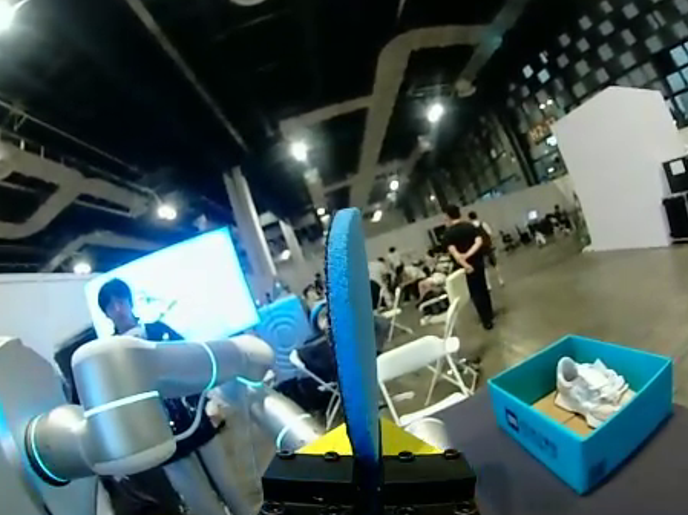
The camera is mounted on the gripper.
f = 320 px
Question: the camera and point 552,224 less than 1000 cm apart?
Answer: yes

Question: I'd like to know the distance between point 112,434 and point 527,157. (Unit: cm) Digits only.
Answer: 771.5

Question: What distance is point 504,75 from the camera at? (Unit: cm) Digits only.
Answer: 548.8

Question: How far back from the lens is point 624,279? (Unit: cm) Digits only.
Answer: 301.5

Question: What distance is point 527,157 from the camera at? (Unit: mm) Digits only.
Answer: 6136

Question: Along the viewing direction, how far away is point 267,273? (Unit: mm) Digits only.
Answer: 5640

